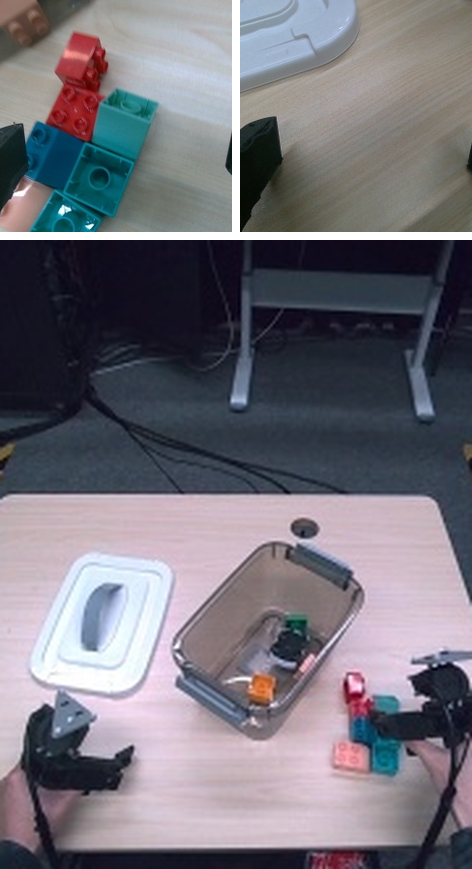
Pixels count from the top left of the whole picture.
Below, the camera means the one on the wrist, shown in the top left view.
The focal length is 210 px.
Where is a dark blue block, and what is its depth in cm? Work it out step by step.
Pixel: (52, 157)
Opposite edges: (37, 181), (61, 131)
Size in pixels = sqrt((61 - 37)**2 + (181 - 131)**2) = 55 px
True size ~ 3.1 cm
Depth = focal length * true size / size in pixels = 210 * 3.1 / 55 = 11.8 cm
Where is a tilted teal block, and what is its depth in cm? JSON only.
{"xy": [123, 124], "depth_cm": 12.2}
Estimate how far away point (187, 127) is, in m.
0.144
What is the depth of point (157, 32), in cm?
16.8
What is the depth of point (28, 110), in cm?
16.2
